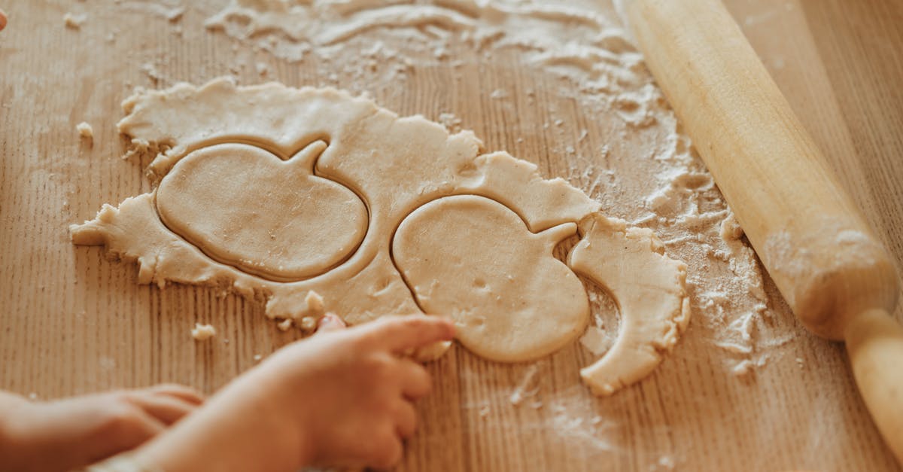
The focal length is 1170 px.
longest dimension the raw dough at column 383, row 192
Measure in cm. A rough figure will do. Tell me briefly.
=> 24cm, roughly.
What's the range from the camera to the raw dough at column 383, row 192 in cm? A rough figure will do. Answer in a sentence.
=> It's roughly 48cm from the lens.
